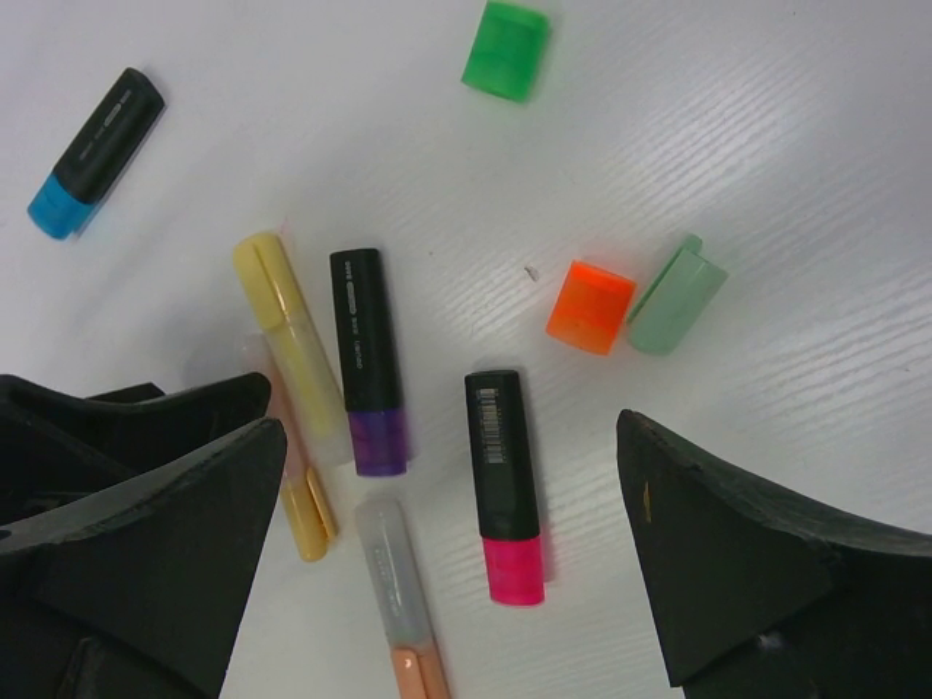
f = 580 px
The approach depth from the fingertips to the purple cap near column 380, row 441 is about 57 mm.
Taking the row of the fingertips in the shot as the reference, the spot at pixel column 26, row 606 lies below it.
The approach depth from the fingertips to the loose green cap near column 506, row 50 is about 143 mm.
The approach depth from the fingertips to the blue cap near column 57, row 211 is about 175 mm.
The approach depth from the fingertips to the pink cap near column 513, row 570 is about 7 mm.
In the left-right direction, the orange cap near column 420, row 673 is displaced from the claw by 19 mm left.
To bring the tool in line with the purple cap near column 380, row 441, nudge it left.
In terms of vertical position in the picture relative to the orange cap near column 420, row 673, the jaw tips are further up.
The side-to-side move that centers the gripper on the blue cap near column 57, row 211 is 215 mm left.
